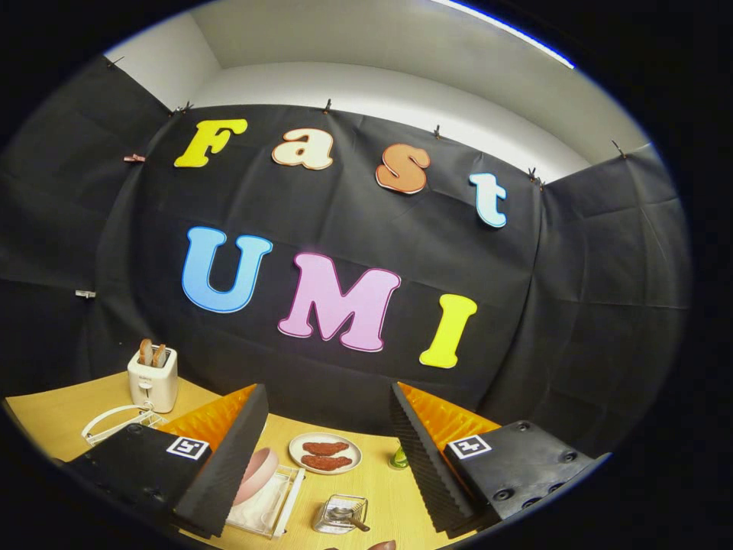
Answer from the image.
Give me the range from the camera to the white toaster at pixel (153, 378). Measure in millimeters. Tell me briefly.
384 millimetres, roughly.
Find the distance between the point at (377, 186) and the camera. Measure in millimeters. Tell me briefly.
838 millimetres from the camera.
How far from the camera would you say the point at (185, 295) is in millimeters? Tell me briefly.
Close to 711 millimetres.
Does the point at (196, 370) sit beyond the 400 millimetres mark from the camera?
Yes
How far away from the viewer does the point at (419, 263) sit in millimeters? Tell me briefly.
The camera is 830 millimetres from the point at (419, 263).
depth from camera for the point at (453, 164)
Measure in millimeters. Tell me briefly.
The point at (453, 164) sits about 891 millimetres away.
